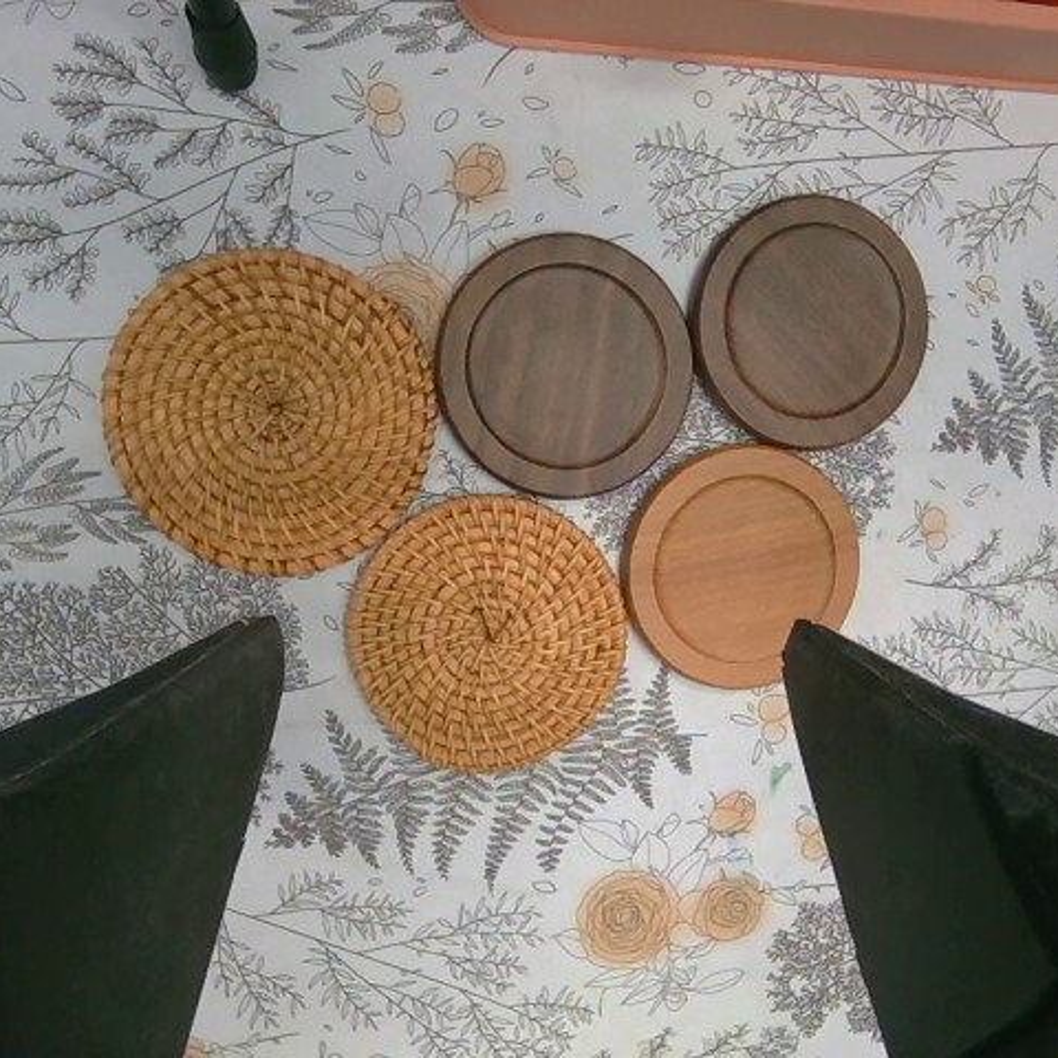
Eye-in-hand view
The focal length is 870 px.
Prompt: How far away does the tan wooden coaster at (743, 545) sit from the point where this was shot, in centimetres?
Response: approx. 31.5 centimetres

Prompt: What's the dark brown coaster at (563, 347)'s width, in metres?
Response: approx. 0.087 metres

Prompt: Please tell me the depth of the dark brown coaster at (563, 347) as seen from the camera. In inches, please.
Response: approx. 11.6 inches

